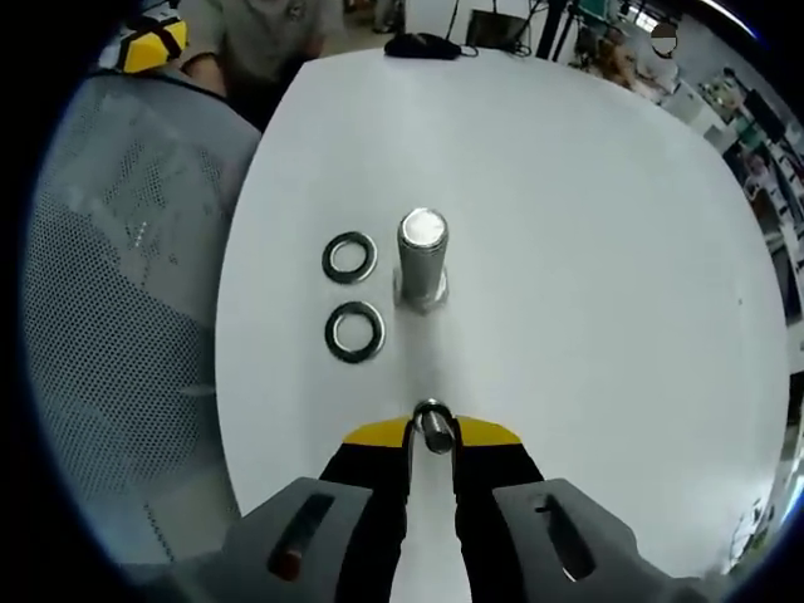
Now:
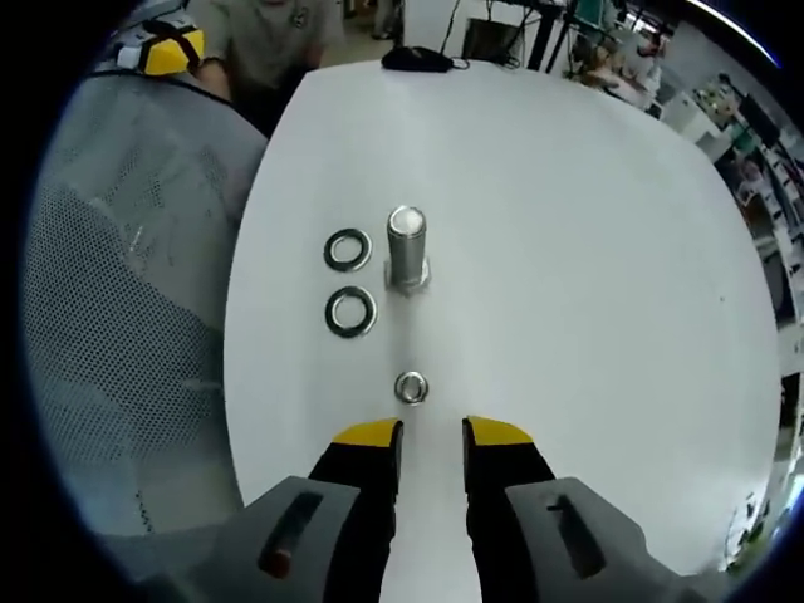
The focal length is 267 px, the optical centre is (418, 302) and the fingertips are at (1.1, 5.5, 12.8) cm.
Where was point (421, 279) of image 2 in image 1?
[437, 294]
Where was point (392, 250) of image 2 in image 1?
[404, 261]
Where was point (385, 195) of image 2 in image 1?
[389, 192]
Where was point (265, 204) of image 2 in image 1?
[257, 206]
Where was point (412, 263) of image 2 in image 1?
[429, 278]
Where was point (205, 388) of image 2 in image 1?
[204, 395]
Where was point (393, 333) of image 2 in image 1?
[405, 358]
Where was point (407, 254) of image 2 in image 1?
[424, 269]
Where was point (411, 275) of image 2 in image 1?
[427, 291]
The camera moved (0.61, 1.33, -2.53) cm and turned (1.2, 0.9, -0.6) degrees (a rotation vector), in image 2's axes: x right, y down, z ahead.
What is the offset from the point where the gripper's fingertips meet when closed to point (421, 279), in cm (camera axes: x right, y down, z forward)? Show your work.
In image 1: (437, 294)
Lens distortion: small
With the camera's turn undone = (437, 294) rotated by (-1.2, -0.9, 0.6) degrees = (433, 300)
Shift in y = 300 - 279 = 21 px
Pixels from centre = 300 - 302 = -2 px
Depth = (focal length * move down - pixels from centre * move ahead) / shift = (267 * 1.33 - (-2) * (-2.53)) / 21 = (355.11 - 5.06) / 21 = 350.05 / 21 = 16.7 cm
Right of the camera = (x - centre x) * depth / focal length = (421 - 418) * 16.7 / 267 = 0.2 cm
Down from the camera = (y - centre y) * depth / focal length = (279 - 302) * 16.7 / 267 = -1.4 cm
Offset = (right, down, depth) - fingertips = (0.2, -1.4, 16.7) - (1.1, 5.5, 12.8) = (-0.9, -6.9, 3.9) cm
Would closing now pinch that exact spot? no
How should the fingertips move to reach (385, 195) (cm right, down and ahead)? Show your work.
In image 1: (389, 192)
Lens distortion: small
With the camera's turn undone = (389, 192) rotated by (-1.2, -0.9, 0.6) degrees = (386, 198)
Shift in y = 198 - 195 = 3 px, too small to triangulate
Depth by eye: about 21.0 cm
Right of the camera: about -2.8 cm
Down from the camera: about -9.0 cm
Offset = (right, down, depth) - fingertips = (-2.8, -9.0, 21.0) - (1.1, 5.5, 12.8) = (-3.9, -14.5, 8.2) cm
Would closing now pinch that exact spot? no
